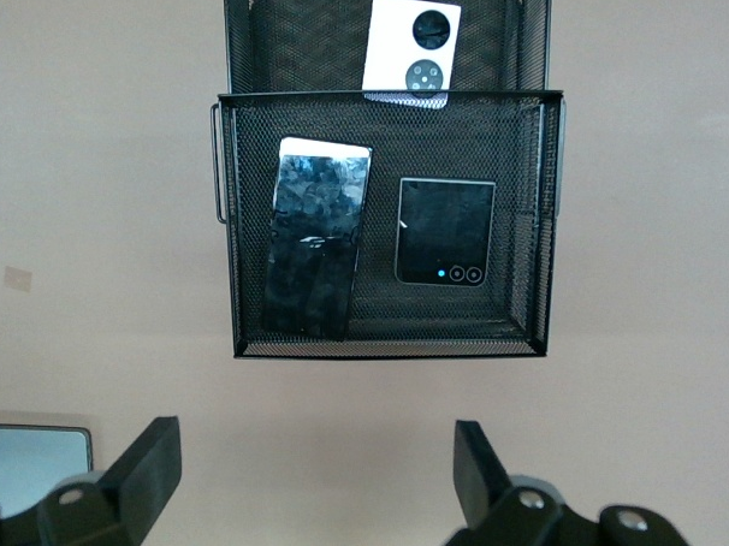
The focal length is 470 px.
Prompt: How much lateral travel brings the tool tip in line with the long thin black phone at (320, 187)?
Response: left 1.2 cm

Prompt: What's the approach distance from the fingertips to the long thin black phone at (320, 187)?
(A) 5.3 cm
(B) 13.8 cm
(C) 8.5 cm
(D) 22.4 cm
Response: (D)

